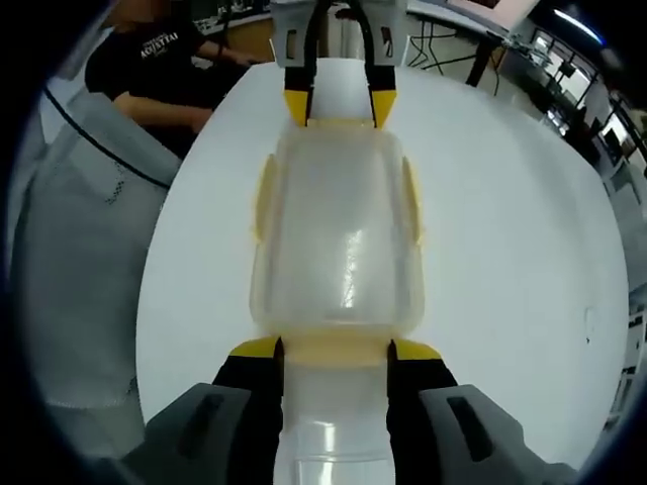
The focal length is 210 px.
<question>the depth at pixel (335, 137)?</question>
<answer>Pixel (335, 137) appears at a camera distance of 182 mm.</answer>
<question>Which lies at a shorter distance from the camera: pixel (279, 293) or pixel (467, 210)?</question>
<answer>Of pixel (279, 293) and pixel (467, 210), nearest the camera position is pixel (279, 293).</answer>
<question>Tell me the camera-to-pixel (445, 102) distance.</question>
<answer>Pixel (445, 102) sits 241 mm from the camera.</answer>
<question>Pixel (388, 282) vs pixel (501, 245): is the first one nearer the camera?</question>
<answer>Yes.</answer>
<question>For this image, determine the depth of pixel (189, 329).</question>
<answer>Measured from the camera, pixel (189, 329) is 138 mm away.</answer>
